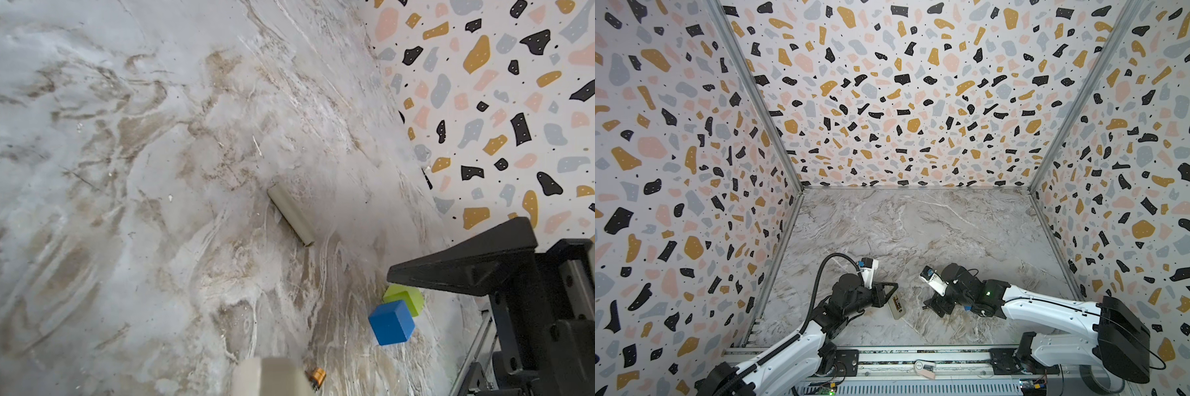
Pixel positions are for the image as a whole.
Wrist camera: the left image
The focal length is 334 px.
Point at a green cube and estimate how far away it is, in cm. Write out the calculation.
Pixel: (408, 297)
Endpoints: (386, 289), (423, 306)
Size in the image = sqrt((423 - 386)^2 + (306 - 289)^2) = 41 px
Physical size ≈ 4.2 cm
Depth = focal length * physical size / size in the image = 334 * 4.2 / 41 = 34.2 cm
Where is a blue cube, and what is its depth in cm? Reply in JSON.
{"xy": [391, 321], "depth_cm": 32.4}
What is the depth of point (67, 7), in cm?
20.2
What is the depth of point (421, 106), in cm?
72.1
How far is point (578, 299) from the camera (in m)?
0.173
